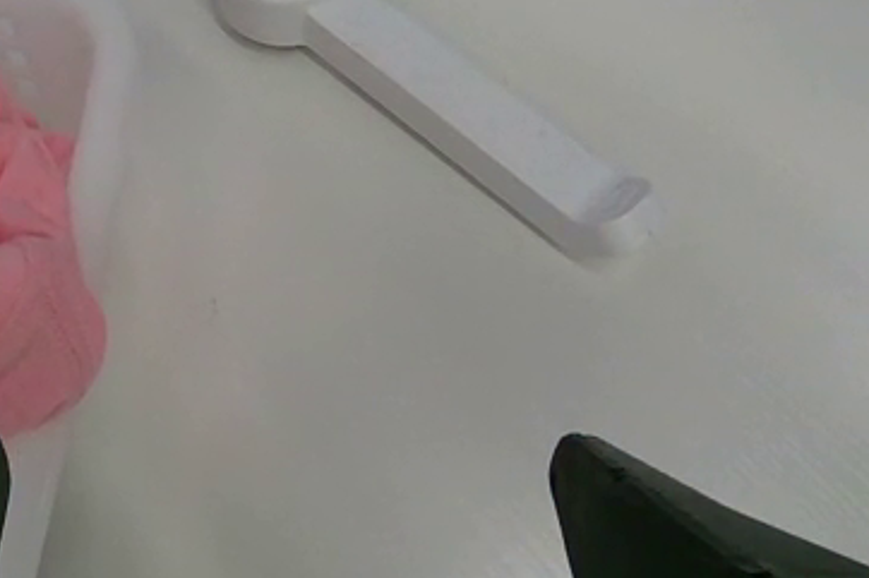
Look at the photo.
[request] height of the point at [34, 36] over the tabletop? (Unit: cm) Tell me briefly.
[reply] Its height is 9.0 centimeters.
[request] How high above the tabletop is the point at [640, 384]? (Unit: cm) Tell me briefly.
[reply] It's 0.0 centimeters up.
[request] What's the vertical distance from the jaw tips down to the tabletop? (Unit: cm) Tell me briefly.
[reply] I'd estimate 19.2 centimeters.
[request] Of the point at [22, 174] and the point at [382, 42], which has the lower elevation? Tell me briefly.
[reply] The point at [382, 42] is lower.
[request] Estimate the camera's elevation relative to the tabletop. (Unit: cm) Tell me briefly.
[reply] The camera is at 33.8 centimeters.
